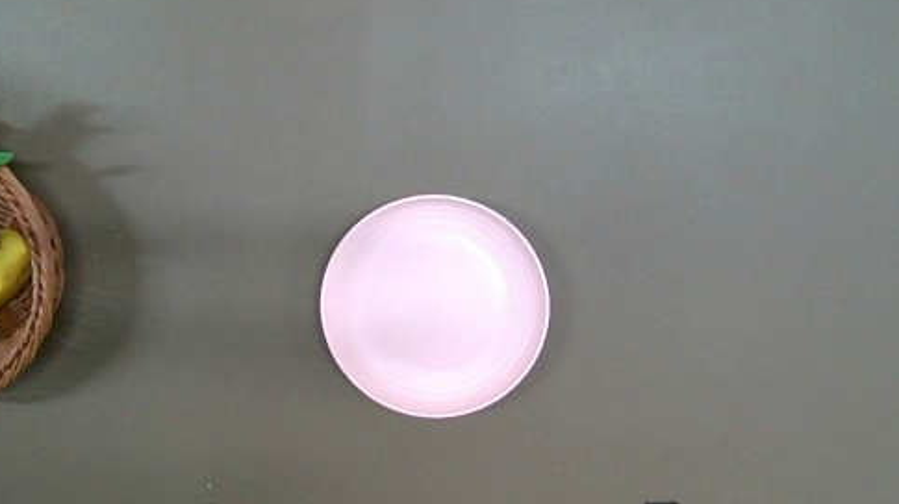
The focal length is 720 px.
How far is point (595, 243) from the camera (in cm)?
63.3
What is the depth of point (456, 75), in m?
0.611
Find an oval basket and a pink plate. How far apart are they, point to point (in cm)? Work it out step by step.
Oval basket: at (0, 347), depth ≈ 61.8 cm
Pink plate: at (432, 295), depth ≈ 63.4 cm
Gap in the image plane ≈ 37.8 cm
Depth gap = 63.4 - 61.8 = 1.6 cm
Straight-line distance = √(gap in the image plane² + depth gap²) = √(37.8² + 1.6²) = 37.8 cm
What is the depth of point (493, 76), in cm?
61.1
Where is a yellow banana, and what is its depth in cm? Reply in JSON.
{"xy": [0, 271], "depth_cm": 57.1}
